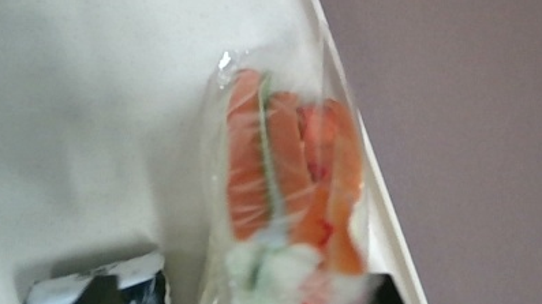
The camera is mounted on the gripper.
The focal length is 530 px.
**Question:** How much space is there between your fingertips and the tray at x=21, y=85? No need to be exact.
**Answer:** Approximately 13 centimeters.

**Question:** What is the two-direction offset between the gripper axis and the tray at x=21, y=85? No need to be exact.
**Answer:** 10 centimeters left and 5 centimeters up.

